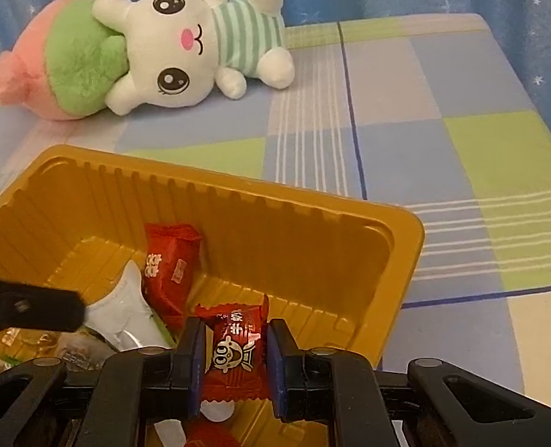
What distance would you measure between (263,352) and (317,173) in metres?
0.232

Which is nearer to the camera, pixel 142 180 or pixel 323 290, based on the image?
pixel 323 290

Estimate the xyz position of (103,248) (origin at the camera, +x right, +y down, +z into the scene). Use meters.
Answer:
(-0.124, 0.019, 0.333)

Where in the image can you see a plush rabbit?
[172, 55]

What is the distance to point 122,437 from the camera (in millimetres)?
63

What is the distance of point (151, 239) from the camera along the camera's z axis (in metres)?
0.289

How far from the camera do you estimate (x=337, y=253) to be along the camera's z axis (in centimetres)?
23.8

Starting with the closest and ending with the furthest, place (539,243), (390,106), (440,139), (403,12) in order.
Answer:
(539,243) < (440,139) < (390,106) < (403,12)

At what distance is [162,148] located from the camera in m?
0.419

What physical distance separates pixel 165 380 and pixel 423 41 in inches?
19.08

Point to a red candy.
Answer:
[233, 349]

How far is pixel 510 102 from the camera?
0.371 metres

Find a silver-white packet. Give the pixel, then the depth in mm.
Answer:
[124,311], 250 mm

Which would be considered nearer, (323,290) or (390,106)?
(323,290)

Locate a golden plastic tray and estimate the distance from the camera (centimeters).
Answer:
(301,215), 23.6 centimeters

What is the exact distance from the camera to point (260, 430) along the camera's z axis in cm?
22.2

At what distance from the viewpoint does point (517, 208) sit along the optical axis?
0.289 meters

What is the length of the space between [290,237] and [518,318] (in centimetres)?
13.5

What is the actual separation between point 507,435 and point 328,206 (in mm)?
170

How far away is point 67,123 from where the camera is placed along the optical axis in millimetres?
497

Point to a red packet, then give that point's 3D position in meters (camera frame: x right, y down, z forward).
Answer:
(172,273), at (-0.058, 0.029, 0.270)

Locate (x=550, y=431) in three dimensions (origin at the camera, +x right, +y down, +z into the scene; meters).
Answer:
(0.044, 0.033, 0.062)
